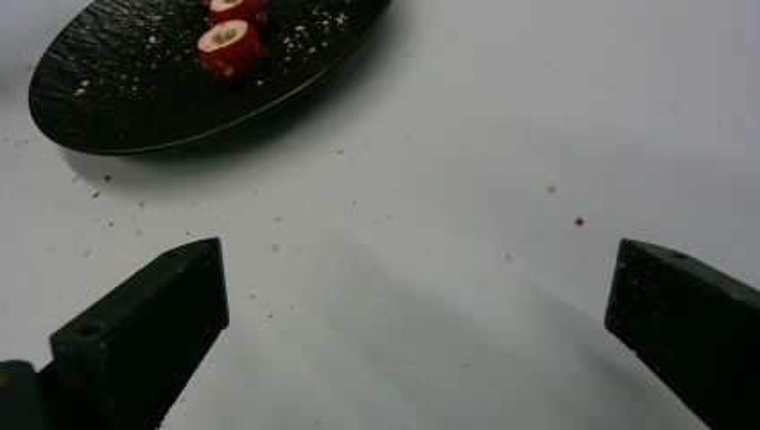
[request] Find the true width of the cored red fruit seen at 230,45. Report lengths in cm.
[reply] 3.0 cm
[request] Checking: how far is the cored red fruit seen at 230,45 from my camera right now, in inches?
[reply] 7.0 in
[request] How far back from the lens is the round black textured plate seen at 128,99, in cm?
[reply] 20.2 cm
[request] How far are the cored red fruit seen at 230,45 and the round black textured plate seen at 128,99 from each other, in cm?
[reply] 6.9 cm
